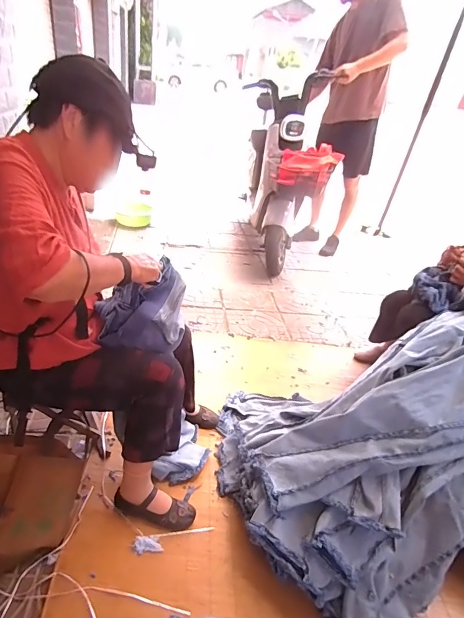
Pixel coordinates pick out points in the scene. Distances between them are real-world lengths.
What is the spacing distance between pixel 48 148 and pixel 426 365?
0.977 m

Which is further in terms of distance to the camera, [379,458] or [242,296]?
[242,296]

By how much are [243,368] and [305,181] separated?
109.2cm

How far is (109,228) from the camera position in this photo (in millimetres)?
2590

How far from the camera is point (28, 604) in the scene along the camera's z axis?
0.717m

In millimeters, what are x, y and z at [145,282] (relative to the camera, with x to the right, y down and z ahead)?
(-190, -52, 826)

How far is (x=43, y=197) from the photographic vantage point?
707mm

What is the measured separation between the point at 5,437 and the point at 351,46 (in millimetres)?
2558

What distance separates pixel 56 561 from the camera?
80.0 cm

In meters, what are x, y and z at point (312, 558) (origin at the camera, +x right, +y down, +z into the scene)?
(0.177, 0.560, 0.802)

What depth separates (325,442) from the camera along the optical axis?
0.955m

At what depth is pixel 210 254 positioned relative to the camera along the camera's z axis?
2564 millimetres

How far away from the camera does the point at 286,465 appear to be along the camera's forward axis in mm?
924

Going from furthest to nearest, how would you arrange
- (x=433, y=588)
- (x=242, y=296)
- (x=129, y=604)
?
1. (x=242, y=296)
2. (x=433, y=588)
3. (x=129, y=604)

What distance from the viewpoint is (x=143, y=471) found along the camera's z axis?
92.6 cm

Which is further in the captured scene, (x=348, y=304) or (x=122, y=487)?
(x=348, y=304)

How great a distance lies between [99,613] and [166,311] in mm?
713

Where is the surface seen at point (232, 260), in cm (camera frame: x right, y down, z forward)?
(-1.9, -28.0, 252.6)

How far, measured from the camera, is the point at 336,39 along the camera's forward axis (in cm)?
249.3

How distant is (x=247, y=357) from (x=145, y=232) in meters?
1.344

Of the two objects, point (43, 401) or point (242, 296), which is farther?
point (242, 296)

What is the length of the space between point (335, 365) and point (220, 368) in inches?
20.96

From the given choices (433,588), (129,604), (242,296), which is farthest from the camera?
(242,296)
